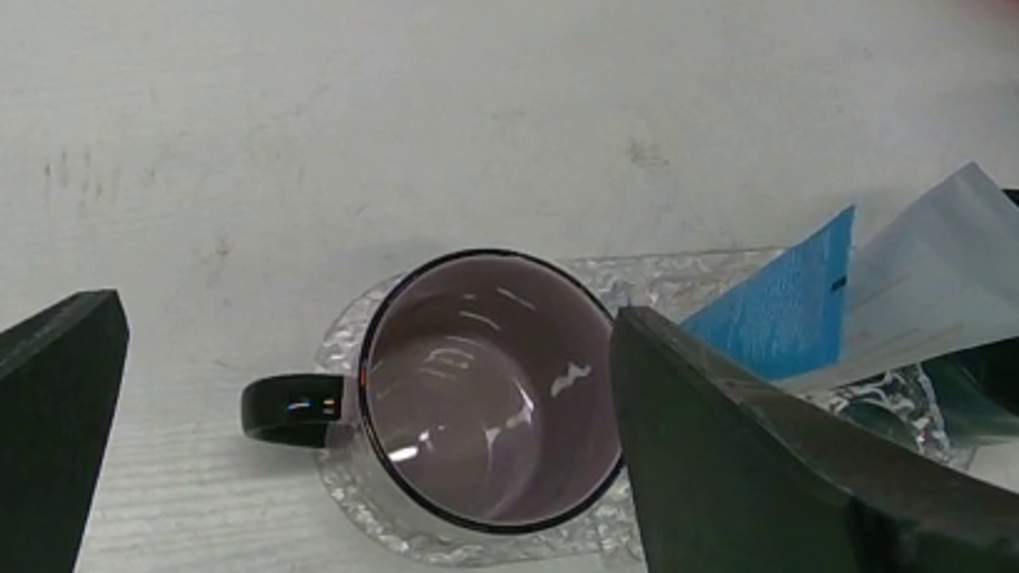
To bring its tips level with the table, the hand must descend 23.7cm.
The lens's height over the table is 38.1cm.
